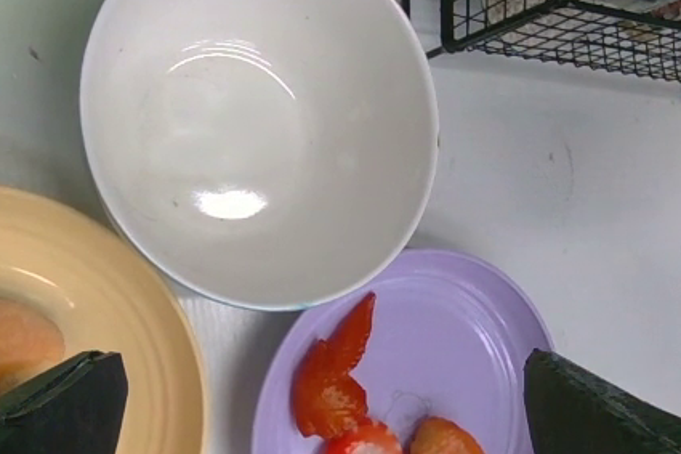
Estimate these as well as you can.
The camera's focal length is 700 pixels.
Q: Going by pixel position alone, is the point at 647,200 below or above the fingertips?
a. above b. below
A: a. above
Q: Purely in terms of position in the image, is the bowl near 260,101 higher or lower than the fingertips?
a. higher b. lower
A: a. higher
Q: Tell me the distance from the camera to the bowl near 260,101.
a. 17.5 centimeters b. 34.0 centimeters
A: b. 34.0 centimeters
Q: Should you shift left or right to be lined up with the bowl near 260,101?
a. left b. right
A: a. left
